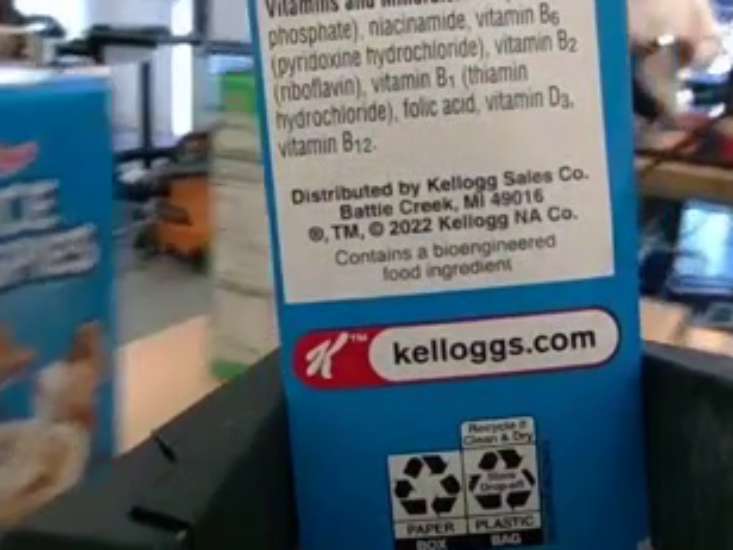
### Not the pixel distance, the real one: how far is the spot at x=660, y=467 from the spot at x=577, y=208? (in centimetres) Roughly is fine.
roughly 3 cm

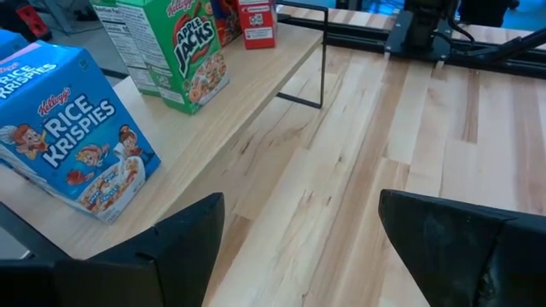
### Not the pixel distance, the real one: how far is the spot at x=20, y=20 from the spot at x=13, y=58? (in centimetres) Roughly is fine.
roughly 327 cm

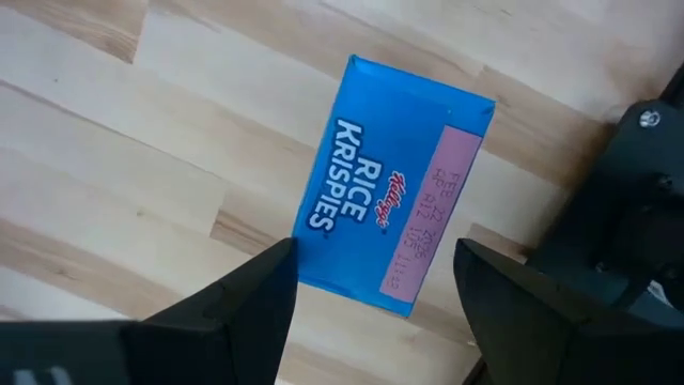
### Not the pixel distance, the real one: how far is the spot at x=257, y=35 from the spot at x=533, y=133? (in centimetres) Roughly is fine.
roughly 17 cm

